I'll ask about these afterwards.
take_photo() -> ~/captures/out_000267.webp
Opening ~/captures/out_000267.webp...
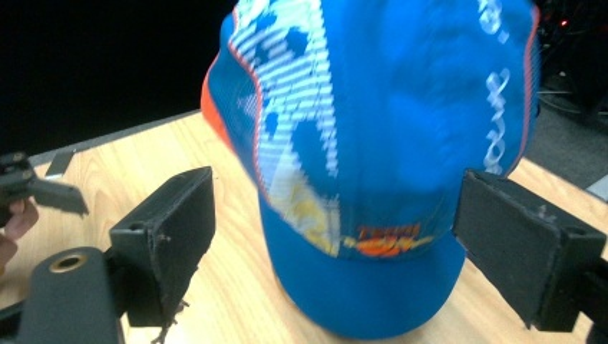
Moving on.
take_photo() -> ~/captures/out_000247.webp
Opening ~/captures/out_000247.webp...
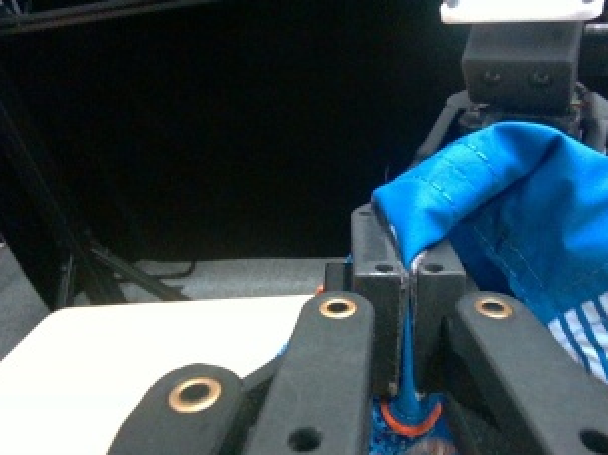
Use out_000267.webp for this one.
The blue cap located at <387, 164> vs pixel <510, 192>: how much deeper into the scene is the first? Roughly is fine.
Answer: Relative to pixel <510, 192>, the blue cap located at <387, 164> is further back by 54mm.
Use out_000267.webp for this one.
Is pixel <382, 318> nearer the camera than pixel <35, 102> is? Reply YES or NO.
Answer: YES
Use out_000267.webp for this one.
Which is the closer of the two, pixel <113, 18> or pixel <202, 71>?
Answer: Weighing pixel <113, 18> against pixel <202, 71> for camera distance, the nearer is pixel <113, 18>.
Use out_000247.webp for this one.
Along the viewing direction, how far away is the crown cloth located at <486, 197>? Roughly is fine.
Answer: The distance between the camera and the crown cloth located at <486, 197> comes out to 91mm.
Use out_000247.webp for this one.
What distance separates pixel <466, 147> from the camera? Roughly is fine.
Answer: The camera is separated from pixel <466, 147> by 94mm.
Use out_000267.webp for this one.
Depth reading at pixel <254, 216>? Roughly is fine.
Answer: Along the camera's viewing axis, pixel <254, 216> is 343mm out.
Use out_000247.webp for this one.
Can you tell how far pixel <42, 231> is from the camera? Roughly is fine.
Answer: Pixel <42, 231> has a depth from the camera of 1486mm.
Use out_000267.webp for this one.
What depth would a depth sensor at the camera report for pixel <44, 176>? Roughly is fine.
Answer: The z-distance from the camera to pixel <44, 176> is 395mm.
